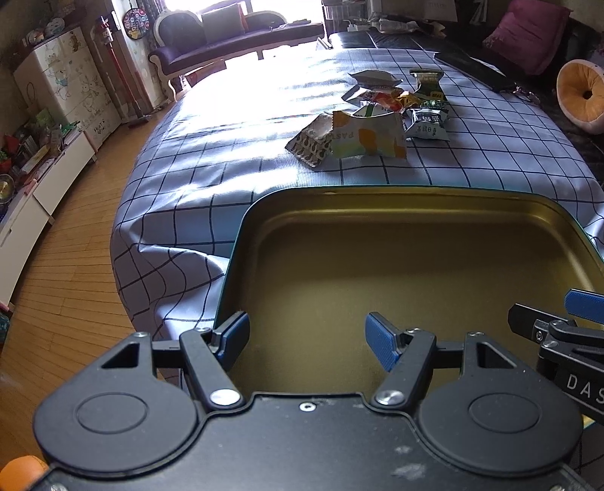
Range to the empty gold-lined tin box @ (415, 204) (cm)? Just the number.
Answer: 23.1
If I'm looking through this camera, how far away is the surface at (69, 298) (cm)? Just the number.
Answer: 99.3
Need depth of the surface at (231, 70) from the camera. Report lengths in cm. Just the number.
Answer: 49.6
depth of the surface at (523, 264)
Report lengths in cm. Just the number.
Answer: 19.2
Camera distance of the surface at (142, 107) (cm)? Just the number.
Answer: 210.0
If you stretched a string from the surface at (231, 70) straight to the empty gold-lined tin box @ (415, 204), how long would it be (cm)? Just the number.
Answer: 50.1
